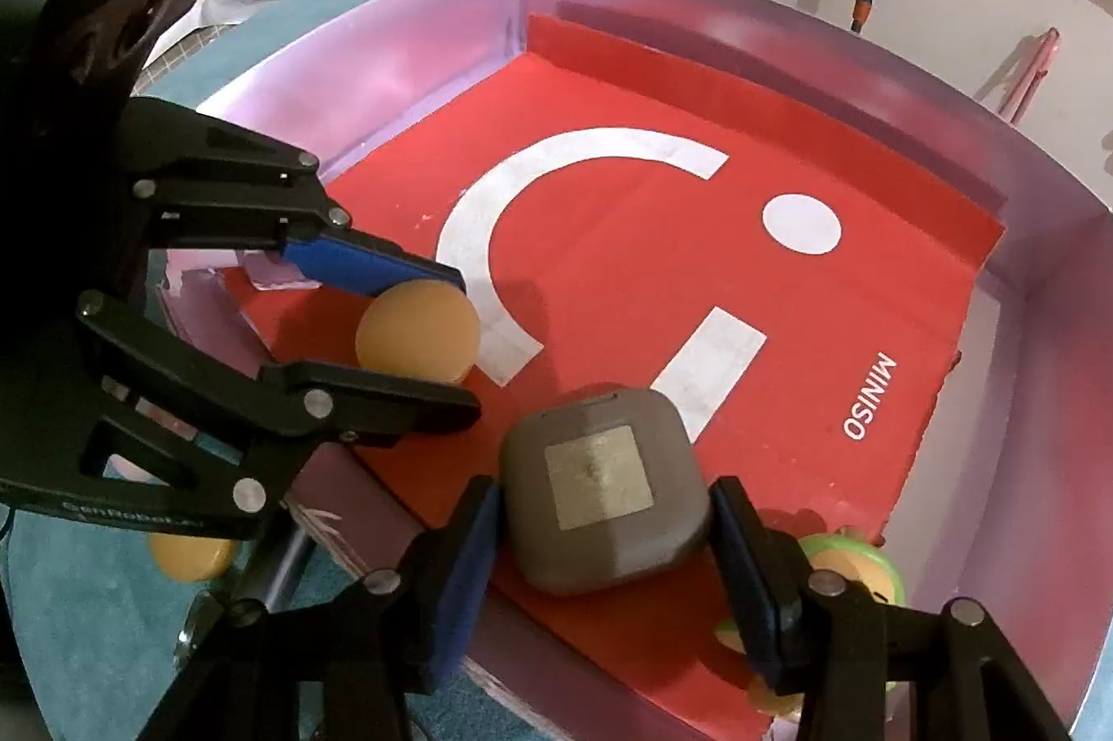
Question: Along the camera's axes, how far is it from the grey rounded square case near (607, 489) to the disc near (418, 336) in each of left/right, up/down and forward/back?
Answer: left: 54 mm, up: 36 mm and forward: 23 mm

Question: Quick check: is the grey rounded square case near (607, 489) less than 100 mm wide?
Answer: yes

